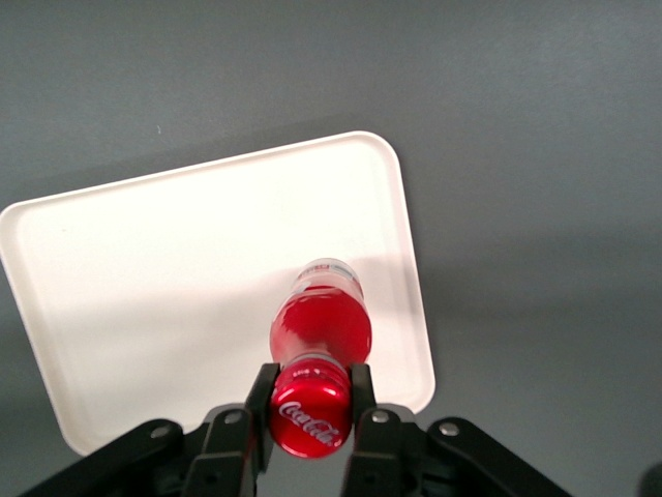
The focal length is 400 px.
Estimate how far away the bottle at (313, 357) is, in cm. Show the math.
Actual size ≈ 4.2 cm
Endpoints: (273, 357), (365, 358)
Size in the image = √((365 - 273)² + (358 - 357)²) = 92 px
Depth = focal length × actual size / size in the image = 400 × 4.2 / 92 = 18.3 cm
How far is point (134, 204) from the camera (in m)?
0.359
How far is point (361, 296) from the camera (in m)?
0.246
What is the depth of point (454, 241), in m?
0.358
